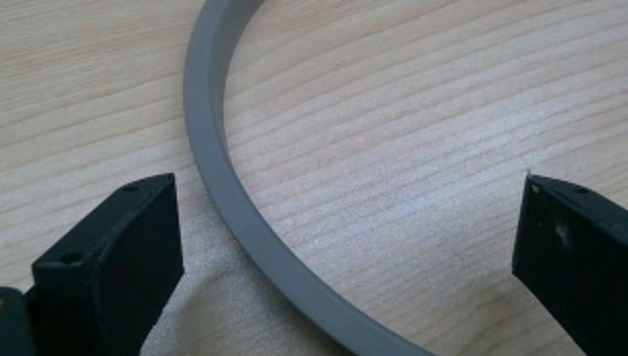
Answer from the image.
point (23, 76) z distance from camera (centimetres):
14.7
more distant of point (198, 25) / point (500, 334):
point (198, 25)
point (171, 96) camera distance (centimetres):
14.1
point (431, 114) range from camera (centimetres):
13.6
